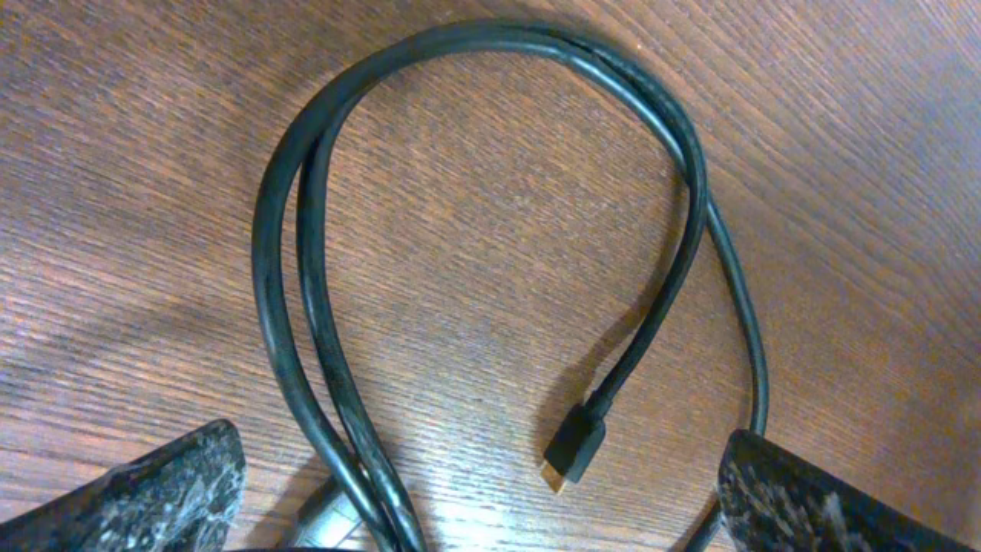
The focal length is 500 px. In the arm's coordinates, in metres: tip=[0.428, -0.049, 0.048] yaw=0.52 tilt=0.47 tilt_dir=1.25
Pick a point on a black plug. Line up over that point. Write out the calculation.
Black plug: at (580, 434)
Going straight down, the gripper lands at: (420, 361)
Offset right in the picture ~ 0.053 m
Offset up in the picture ~ -0.029 m
Picture right, in the arm's axes = (cos(yaw), sin(yaw)) = (cos(0.52), sin(0.52)) = (0.868, 0.497)
Picture up, in the arm's axes = (-sin(yaw), cos(yaw)) = (-0.497, 0.868)
Move = offset right * picture right + offset up * picture up = 0.053 * (0.868, 0.497) + (-0.029) * (-0.497, 0.868) = (0.060, 0.001) m
Target = tip + move = (0.428, -0.049) + (0.060, 0.001) = (0.488, -0.048) m
Length of the move = sqrt(0.060**2 + 0.001**2) = 0.060 m
Already lined up (within 0.02 m)? 0.060 >= 0.02, so no
